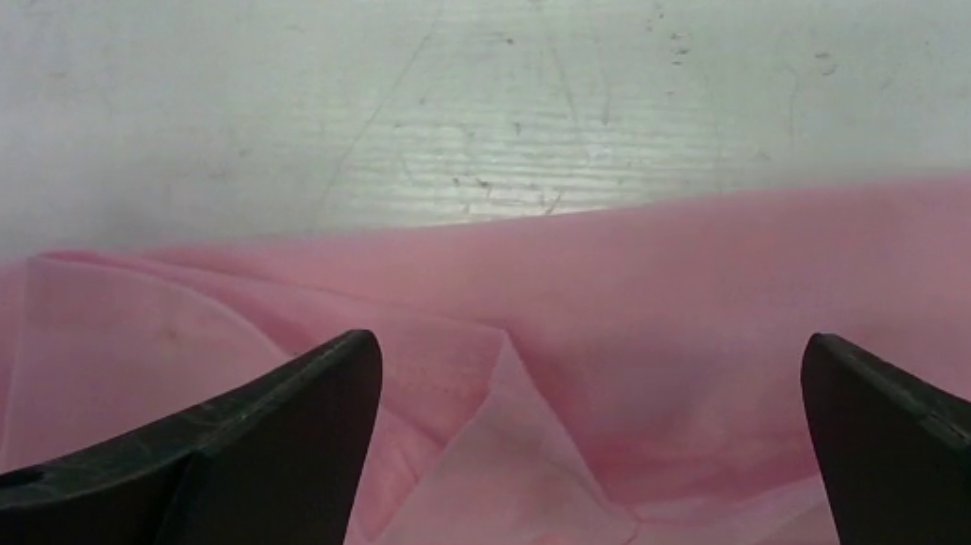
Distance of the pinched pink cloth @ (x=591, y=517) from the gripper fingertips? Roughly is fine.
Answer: approx 2 inches
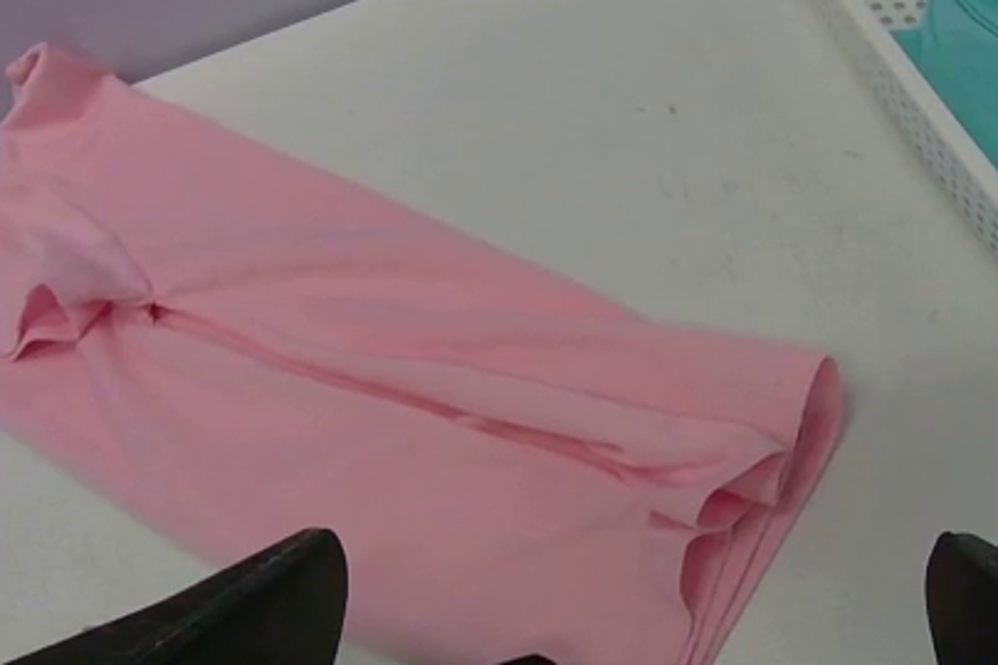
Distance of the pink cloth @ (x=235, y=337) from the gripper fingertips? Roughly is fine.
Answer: approx 18 inches
